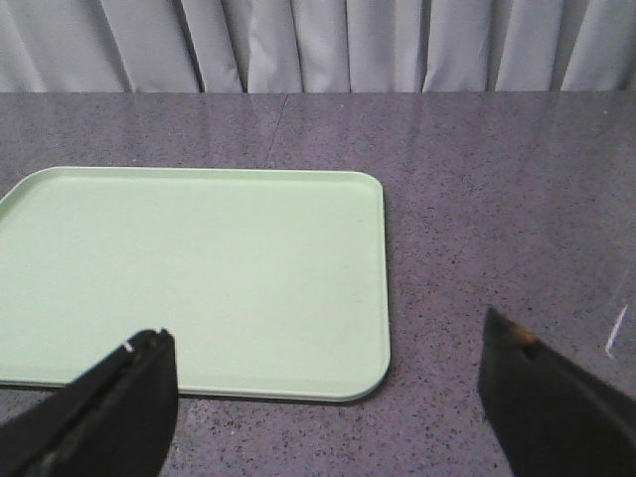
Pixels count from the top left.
- the tray seen at (259,265) sideways correction: Left: 5.2 centimetres
- the tray seen at (259,265) camera depth: 41.3 centimetres
